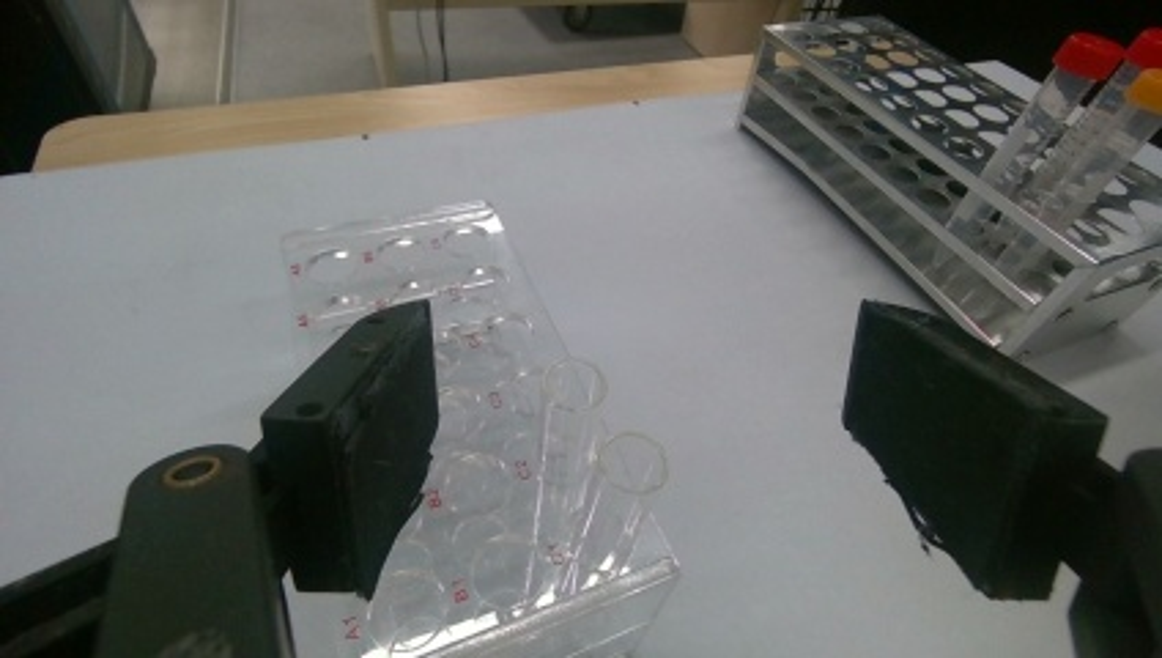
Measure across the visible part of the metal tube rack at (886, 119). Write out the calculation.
Actual span ≈ 25.6 cm
Edges: (752, 73), (1145, 302)
Span in pixels = sqrt((1145 - 752)^2 + (302 - 73)^2) = 455 px
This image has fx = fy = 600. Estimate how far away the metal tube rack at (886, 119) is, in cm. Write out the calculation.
Distance = focal length * actual span / span in pixels = 600 * 25.6 / 455 = 33.8 cm
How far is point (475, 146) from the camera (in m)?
0.391
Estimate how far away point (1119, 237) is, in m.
0.256
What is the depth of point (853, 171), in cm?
36.1
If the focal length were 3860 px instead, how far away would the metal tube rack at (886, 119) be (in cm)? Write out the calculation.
Distance = focal length * actual span / span in pixels = 3860 * 25.6 / 455 = 217.2 cm
